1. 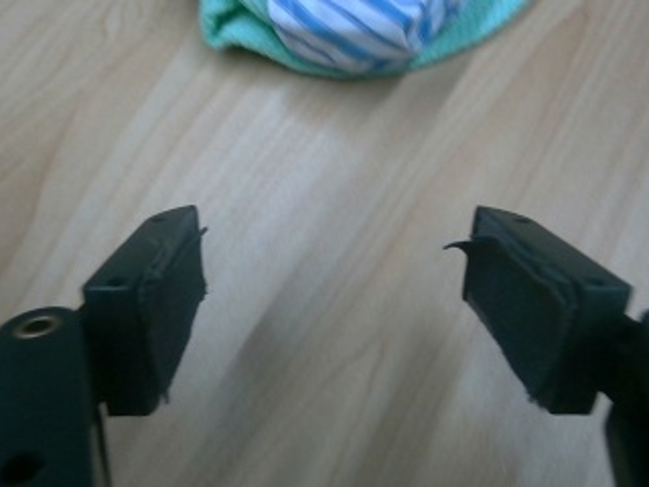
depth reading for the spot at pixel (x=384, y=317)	122 mm.
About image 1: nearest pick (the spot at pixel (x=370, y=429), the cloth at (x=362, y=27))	The spot at pixel (x=370, y=429).
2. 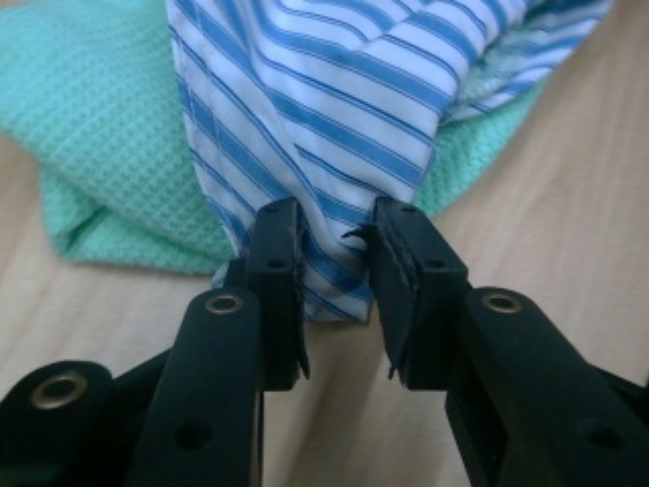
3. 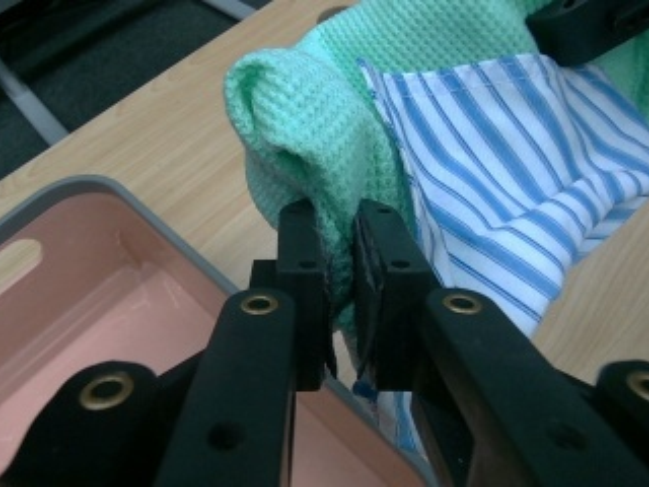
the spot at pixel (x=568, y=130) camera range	134 mm.
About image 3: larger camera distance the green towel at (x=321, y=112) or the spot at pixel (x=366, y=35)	The spot at pixel (x=366, y=35).
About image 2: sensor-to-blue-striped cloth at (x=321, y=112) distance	101 mm.
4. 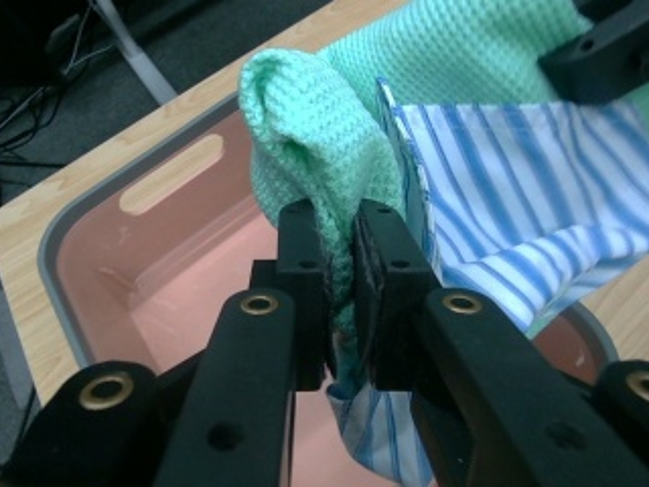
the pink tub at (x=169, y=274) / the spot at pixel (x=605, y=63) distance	297 mm.
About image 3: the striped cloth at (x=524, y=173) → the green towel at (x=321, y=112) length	61 mm.
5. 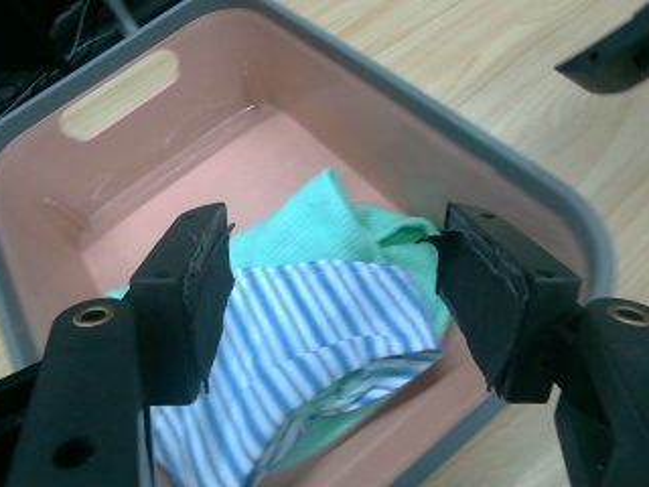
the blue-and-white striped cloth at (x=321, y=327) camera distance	210 mm.
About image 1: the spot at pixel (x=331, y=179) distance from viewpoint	141 mm.
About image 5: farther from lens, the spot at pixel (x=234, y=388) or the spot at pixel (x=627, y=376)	The spot at pixel (x=234, y=388).
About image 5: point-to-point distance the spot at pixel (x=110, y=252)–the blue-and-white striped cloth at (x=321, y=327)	166 mm.
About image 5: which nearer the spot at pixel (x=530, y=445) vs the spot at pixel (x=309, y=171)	The spot at pixel (x=530, y=445).
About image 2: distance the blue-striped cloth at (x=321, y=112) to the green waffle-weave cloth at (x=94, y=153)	52 mm.
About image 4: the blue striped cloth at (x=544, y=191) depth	131 mm.
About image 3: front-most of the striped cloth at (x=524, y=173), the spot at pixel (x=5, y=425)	The striped cloth at (x=524, y=173).
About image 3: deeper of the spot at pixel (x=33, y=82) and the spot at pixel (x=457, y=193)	The spot at pixel (x=33, y=82).
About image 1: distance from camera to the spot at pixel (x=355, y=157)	144 mm.
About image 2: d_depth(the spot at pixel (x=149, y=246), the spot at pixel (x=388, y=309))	21 mm.
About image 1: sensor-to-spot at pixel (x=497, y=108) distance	149 mm.
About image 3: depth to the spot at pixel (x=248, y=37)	447 mm.
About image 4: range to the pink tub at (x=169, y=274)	332 mm.
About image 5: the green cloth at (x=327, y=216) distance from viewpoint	233 mm.
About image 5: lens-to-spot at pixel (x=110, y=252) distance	289 mm.
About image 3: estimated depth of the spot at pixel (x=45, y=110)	1403 mm.
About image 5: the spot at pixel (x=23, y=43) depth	1383 mm.
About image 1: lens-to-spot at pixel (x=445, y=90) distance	153 mm.
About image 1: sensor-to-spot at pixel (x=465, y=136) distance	145 mm.
